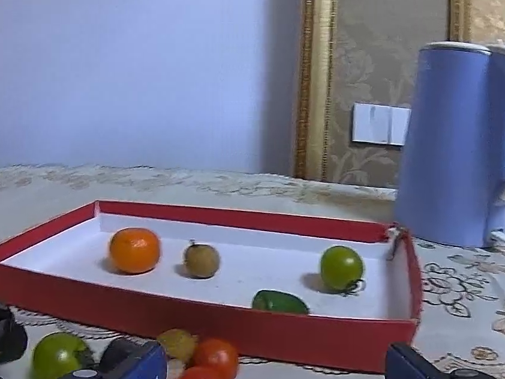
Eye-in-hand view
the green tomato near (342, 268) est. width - 3.4 centimeters.
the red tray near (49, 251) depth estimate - 37.7 centimeters.
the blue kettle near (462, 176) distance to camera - 46.0 centimeters.
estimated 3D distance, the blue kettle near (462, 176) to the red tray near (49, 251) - 43.0 centimeters.
